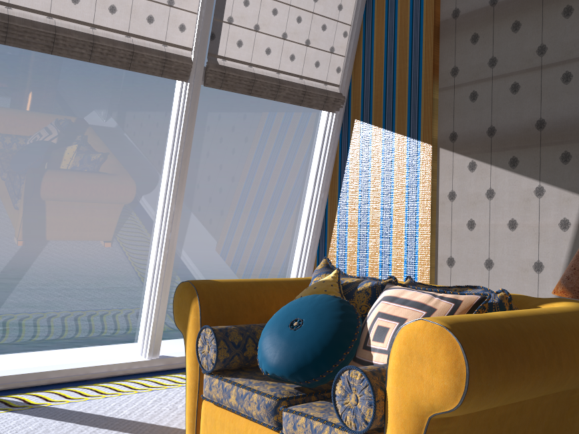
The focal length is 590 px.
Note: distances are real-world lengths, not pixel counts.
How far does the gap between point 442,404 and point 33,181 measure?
25268 mm

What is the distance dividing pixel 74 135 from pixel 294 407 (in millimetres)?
25370

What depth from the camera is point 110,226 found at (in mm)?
26209

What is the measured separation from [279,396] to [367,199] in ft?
9.11

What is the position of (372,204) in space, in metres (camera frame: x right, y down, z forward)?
(0.68, -0.10, 4.85)

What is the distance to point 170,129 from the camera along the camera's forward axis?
34.4 feet

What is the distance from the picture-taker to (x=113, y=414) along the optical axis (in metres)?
3.40

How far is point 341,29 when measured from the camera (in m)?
4.96

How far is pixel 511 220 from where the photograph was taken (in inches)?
154

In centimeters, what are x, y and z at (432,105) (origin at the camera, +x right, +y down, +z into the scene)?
(106, -83, 442)

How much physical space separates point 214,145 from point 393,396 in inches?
1083

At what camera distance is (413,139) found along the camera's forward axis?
4549mm

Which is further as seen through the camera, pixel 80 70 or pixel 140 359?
pixel 80 70

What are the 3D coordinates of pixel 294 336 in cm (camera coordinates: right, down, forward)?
(2, 48, 238)

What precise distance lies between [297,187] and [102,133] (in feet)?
32.5

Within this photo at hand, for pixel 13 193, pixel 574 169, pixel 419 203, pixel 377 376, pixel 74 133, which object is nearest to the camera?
pixel 377 376

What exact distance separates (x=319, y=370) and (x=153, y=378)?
237 cm

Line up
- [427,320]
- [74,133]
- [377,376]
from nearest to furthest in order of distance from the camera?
[427,320] → [377,376] → [74,133]

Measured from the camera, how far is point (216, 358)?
2.63 m

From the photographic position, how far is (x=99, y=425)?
319 cm

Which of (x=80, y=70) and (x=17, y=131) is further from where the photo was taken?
(x=80, y=70)

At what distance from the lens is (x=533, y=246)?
3.78 meters

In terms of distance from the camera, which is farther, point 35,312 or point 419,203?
point 35,312
